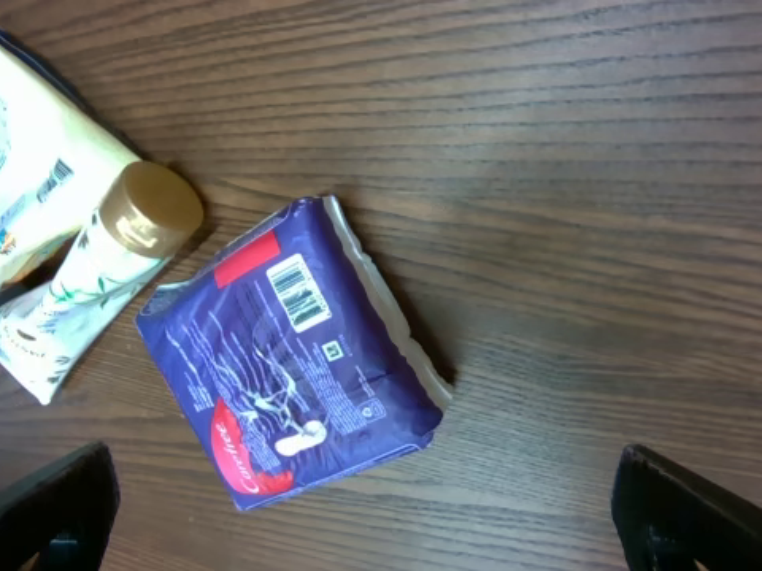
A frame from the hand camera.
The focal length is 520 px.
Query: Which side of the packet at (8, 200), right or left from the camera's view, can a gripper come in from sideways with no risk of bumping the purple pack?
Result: Left.
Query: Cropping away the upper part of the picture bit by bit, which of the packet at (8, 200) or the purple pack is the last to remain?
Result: The purple pack.
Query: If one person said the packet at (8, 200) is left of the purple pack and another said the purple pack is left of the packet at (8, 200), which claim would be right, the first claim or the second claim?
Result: The first claim.
